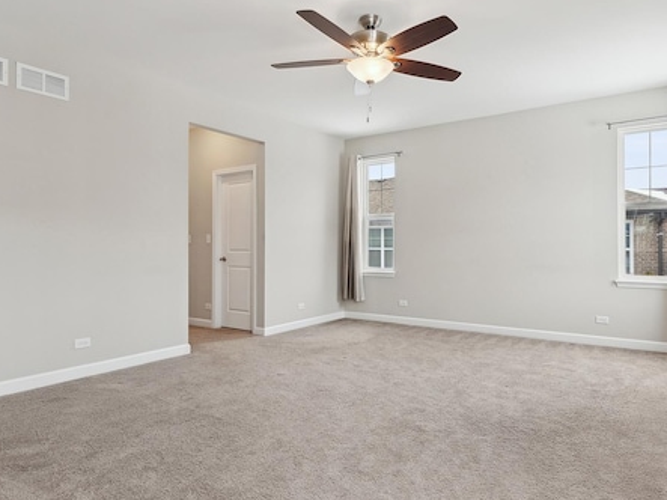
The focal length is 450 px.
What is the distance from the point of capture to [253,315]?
6.01 m

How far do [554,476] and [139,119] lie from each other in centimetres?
448

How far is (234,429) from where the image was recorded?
9.31 ft

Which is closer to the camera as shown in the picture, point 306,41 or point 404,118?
point 306,41

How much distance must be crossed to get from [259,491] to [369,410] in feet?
3.83

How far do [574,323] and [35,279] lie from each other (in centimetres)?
534

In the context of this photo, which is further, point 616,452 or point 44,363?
point 44,363

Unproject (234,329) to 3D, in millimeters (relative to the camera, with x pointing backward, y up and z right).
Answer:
(-6397, -1099, -1346)

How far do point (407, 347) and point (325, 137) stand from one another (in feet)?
11.2

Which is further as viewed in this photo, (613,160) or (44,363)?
(613,160)

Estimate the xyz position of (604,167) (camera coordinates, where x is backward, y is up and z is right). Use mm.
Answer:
(-4767, 924, 3061)

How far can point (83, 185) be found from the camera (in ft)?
13.5

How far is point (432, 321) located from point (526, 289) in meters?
1.38

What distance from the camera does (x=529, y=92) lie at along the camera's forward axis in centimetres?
471

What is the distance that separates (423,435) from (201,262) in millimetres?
4915

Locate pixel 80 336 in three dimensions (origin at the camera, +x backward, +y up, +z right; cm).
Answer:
(-412, -75, -216)

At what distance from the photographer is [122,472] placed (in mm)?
2349

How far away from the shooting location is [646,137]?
181 inches

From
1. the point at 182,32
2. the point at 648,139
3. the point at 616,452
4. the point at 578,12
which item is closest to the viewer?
the point at 616,452

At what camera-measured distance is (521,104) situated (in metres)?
5.11

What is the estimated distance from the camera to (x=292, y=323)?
6230 millimetres

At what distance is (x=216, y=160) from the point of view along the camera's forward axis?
6.51 metres

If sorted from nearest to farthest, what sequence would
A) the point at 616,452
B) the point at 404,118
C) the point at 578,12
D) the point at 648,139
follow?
the point at 616,452 < the point at 578,12 < the point at 648,139 < the point at 404,118
